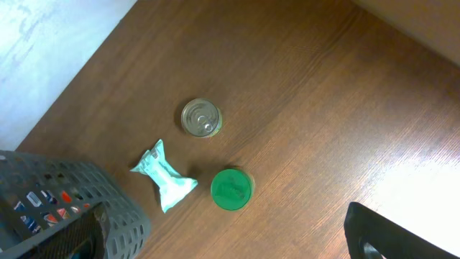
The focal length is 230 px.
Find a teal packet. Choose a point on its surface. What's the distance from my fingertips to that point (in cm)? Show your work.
Where the fingertips would meet: pixel (227, 214), depth ≈ 9.5 cm
Teal packet: pixel (176, 185), depth ≈ 43.4 cm
Ahead = object depth - fingertip depth = 43.4 - 9.5 = 33.9 cm
Right of the fingertips ≈ -9.6 cm
Down from the fingertips ≈ 7.2 cm
Distance = √(ahead² + right² + down²) = √(33.9² + (-9.6)² + 7.2²) = 36.0 cm
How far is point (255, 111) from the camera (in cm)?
46.1
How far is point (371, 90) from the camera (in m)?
0.428
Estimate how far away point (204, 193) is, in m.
0.461
